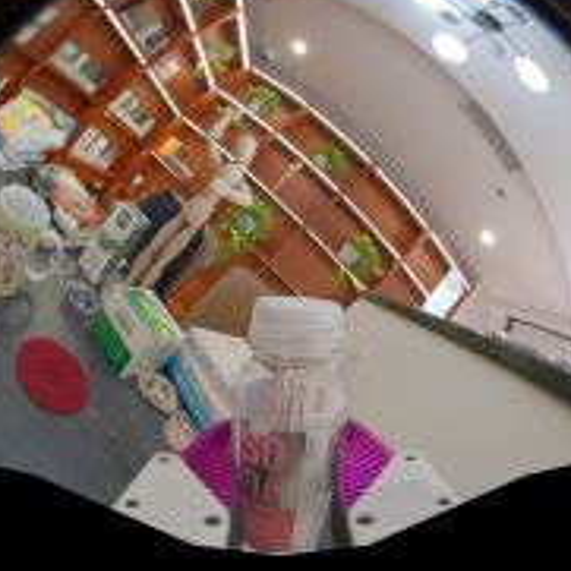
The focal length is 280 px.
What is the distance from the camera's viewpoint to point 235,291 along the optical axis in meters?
0.955

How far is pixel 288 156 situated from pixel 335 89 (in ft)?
2.542

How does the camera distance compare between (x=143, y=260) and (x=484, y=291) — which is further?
(x=484, y=291)

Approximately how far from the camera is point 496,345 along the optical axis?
0.375 metres

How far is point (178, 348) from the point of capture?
34.8cm

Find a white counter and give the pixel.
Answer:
(512, 395)

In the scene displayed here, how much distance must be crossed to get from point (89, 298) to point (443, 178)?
234.6 cm

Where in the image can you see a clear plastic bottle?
[288,421]

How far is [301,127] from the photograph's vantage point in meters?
2.264

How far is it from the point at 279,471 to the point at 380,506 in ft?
0.135

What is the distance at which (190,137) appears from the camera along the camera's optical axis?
7.367 feet

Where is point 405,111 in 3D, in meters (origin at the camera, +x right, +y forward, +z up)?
(0.878, 1.579, 1.297)

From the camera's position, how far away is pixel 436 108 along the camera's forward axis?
1.322 metres

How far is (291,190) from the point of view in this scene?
232.6 centimetres

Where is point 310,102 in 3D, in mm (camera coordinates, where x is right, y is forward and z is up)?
(239, 2164, 1731)

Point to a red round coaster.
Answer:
[52, 376]

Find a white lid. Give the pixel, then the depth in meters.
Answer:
(298, 323), 0.088 meters

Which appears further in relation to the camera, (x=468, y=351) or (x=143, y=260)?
(x=468, y=351)

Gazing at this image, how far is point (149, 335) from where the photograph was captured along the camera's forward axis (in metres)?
0.264

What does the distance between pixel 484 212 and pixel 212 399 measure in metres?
2.296

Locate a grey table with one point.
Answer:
(23, 443)
